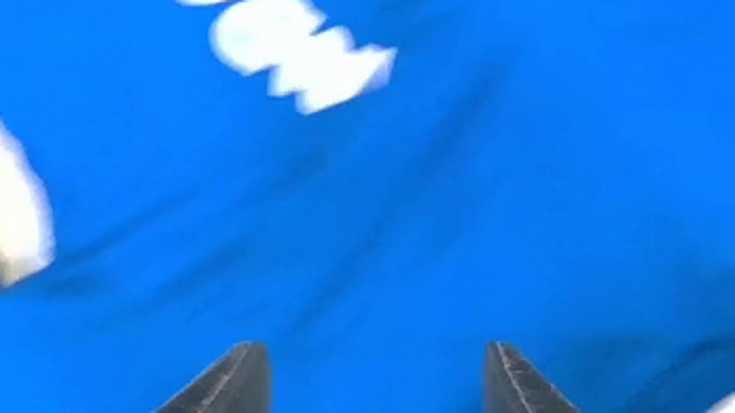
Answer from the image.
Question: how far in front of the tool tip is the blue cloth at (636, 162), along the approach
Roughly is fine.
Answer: Around 0.17 meters.

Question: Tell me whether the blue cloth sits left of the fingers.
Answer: No.

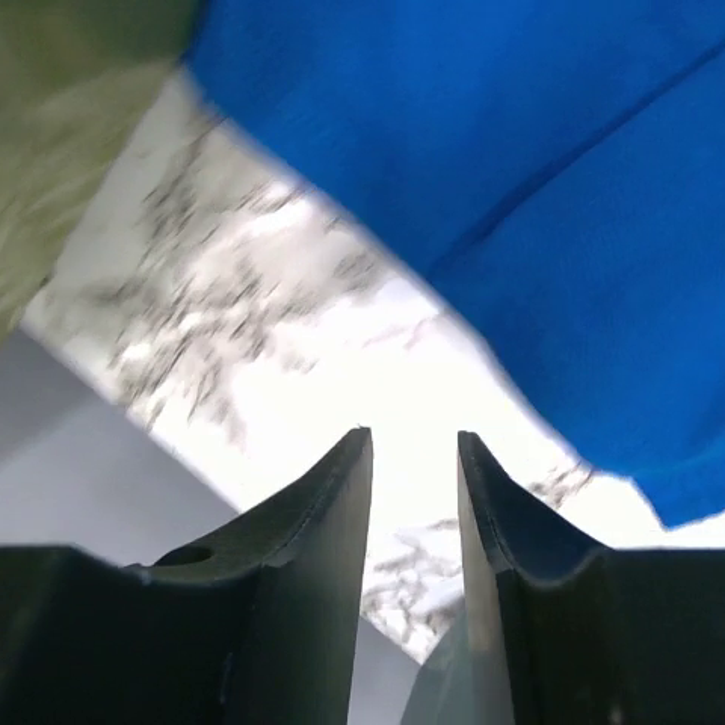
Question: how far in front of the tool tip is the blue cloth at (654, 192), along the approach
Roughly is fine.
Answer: Around 0.04 meters.

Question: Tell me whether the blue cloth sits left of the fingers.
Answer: No.

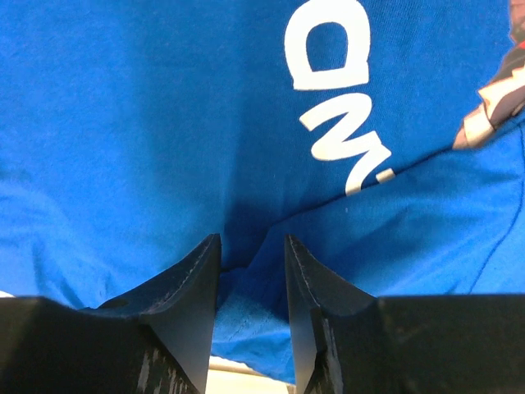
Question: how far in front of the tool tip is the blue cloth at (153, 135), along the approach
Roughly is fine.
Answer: Around 0.02 meters.

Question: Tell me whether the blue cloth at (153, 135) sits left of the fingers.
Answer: Yes.

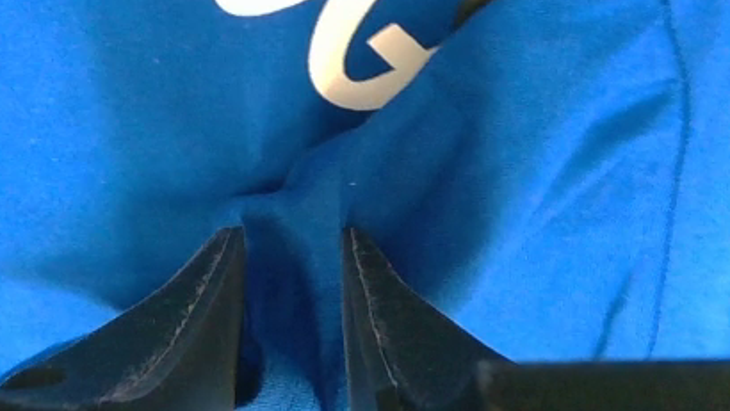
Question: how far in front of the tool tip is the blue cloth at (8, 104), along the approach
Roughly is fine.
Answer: Around 0.03 meters.

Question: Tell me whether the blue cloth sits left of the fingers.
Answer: Yes.

